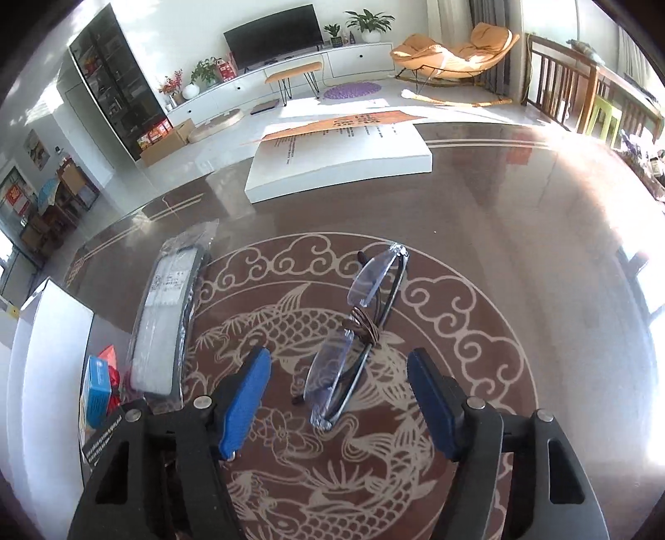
depth at the spot at (368, 79) (metres) ... 1.8
distant one of the spot at (378, 319), the spot at (423, 99) ... spot at (423, 99)
the spot at (497, 102) distance from viewpoint (metres) ... 1.3
the spot at (378, 319) → the spot at (423, 99) length (metres) ... 1.9
3D distance between the spot at (176, 391) and the spot at (368, 79) (metres) ... 2.7
dist the spot at (497, 102) to the spot at (474, 88) (metres) ... 0.3
